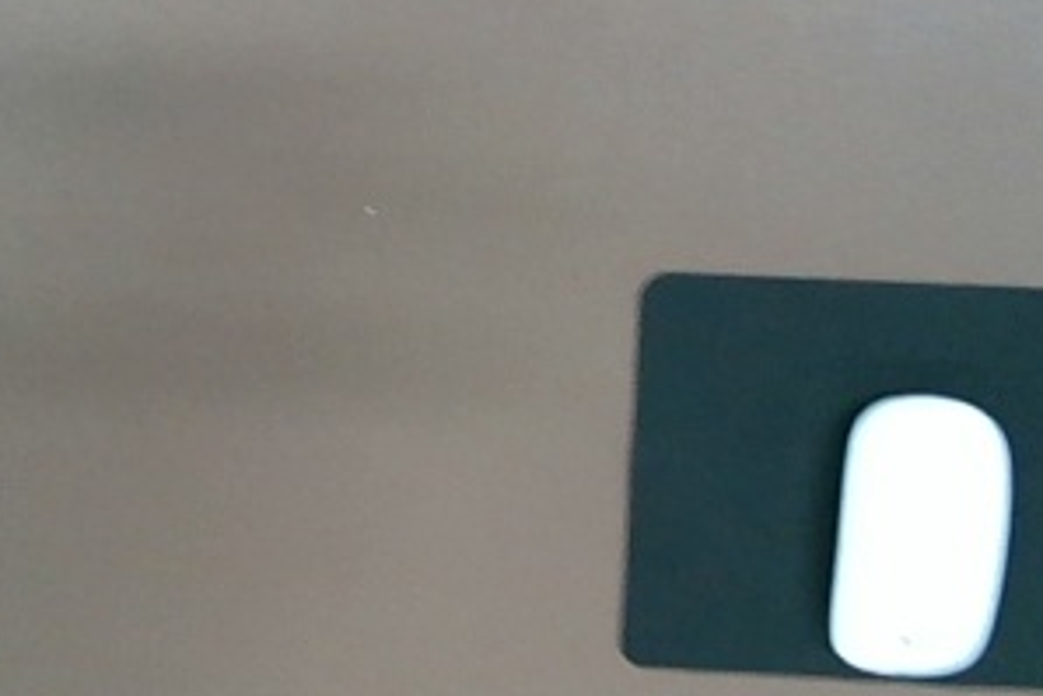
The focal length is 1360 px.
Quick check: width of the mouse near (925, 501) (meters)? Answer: 0.063
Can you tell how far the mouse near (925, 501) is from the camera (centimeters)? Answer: 49.7
